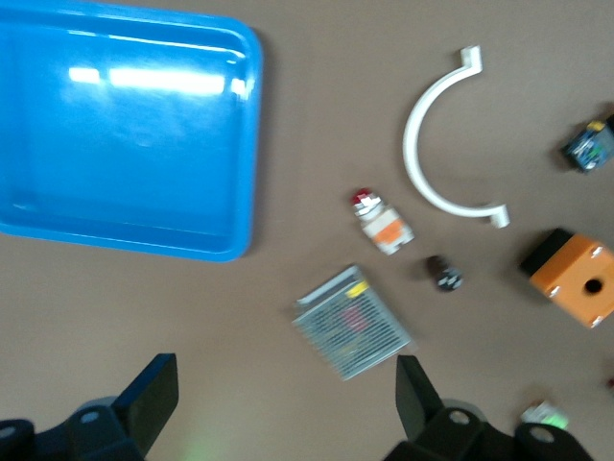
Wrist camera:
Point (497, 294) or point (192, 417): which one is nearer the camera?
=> Point (497, 294)
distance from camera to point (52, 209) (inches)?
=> 18.5 inches
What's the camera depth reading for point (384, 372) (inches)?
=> 20.5 inches
